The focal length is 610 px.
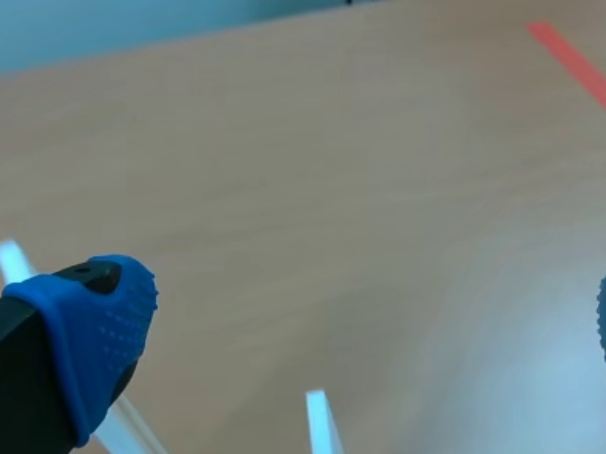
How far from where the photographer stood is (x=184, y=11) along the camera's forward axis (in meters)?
0.94

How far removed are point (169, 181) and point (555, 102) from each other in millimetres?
271

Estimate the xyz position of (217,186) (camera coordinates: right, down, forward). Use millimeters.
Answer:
(-55, -26, 400)

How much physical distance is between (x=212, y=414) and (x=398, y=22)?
0.38 meters

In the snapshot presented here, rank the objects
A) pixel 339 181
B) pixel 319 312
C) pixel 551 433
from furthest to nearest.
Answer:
pixel 339 181, pixel 319 312, pixel 551 433

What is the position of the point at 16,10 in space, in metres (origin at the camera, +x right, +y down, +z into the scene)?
(-0.352, -0.267, 0.770)

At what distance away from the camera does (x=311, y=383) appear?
0.935ft

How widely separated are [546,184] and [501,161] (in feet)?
0.11

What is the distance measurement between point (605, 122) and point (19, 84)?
46.5 cm

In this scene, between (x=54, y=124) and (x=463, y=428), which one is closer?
(x=463, y=428)

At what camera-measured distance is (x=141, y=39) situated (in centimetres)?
91.6

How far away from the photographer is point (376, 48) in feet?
1.64

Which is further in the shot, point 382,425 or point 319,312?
point 319,312

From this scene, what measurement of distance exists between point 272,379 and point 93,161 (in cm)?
23.1

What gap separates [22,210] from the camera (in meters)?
0.41

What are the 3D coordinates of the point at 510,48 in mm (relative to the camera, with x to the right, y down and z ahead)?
(164, -141, 477)

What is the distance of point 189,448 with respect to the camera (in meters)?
0.27

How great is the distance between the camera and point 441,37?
501 mm

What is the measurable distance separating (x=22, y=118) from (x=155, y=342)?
0.27 m

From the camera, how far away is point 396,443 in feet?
0.84

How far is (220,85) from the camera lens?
19.15 inches

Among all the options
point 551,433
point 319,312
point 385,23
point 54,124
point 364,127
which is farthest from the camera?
point 385,23

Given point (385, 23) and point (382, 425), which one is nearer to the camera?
point (382, 425)
